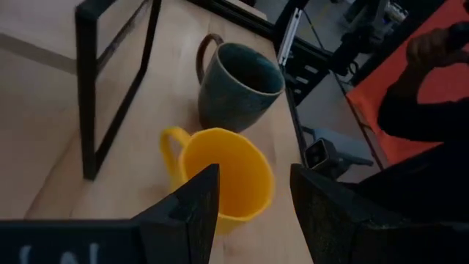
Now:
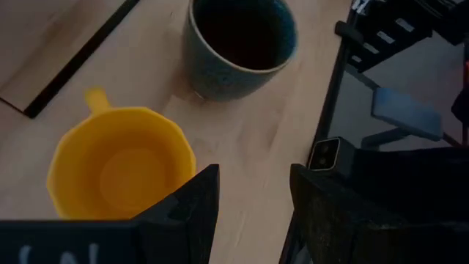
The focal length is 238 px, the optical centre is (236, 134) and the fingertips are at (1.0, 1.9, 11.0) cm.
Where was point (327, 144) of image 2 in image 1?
[314, 146]
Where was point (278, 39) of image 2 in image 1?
[267, 78]
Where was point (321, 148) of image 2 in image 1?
[311, 150]
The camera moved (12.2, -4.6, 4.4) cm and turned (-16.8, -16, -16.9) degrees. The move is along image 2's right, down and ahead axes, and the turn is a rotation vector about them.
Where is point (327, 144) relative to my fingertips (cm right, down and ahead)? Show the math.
In image 1: (314, 146)
Lens distortion: small
With the camera's turn undone = (314, 146) rotated by (16.8, 16, 16.9) degrees = (401, 109)
Shift in x = 401 - 327 = 74 px
Pixels from centre = 401 - 236 = 165 px
Depth = (focal length * move right - pixels from centre * move ahead) / shift = (238 * 12.2 - 165 * 4.4) / 74 = (2903.6 - 726) / 74 = 2177.6 / 74 = 29.4 cm
Right of the camera = (x - centre x) * depth / focal length = (327 - 236) * 29.4 / 238 = 11.2 cm
Down from the camera = (y - centre y) * depth / focal length = (144 - 134) * 29.4 / 238 = 1.2 cm
From the fingertips = (right, down, depth) - fingertips = (11.2, 1.2, 29.4) - (1.0, 1.9, 11.0) = (10.2, -0.7, 18.4) cm
Is that point where the fingertips would close? no
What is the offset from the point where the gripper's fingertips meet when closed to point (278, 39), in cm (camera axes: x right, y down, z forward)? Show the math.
In image 1: (267, 78)
Lens distortion: small
With the camera's turn undone = (267, 78) rotated by (16.8, 16, 16.9) degrees = (378, 13)
Shift in x = 378 - 278 = 100 px
Pixels from centre = 378 - 236 = 142 px
Depth = (focal length * move right - pixels from centre * move ahead) / shift = (238 * 12.2 - 142 * 4.4) / 100 = (2903.6 - 624.8) / 100 = 2278.8 / 100 = 22.8 cm
Right of the camera = (x - centre x) * depth / focal length = (278 - 236) * 22.8 / 238 = 4.0 cm
Down from the camera = (y - centre y) * depth / focal length = (39 - 134) * 22.8 / 238 = -9.1 cm
From the fingertips = (right, down, depth) - fingertips = (4.0, -9.1, 22.8) - (1.0, 1.9, 11.0) = (3.0, -11.0, 11.8) cm
Is that point where the fingertips would close? no
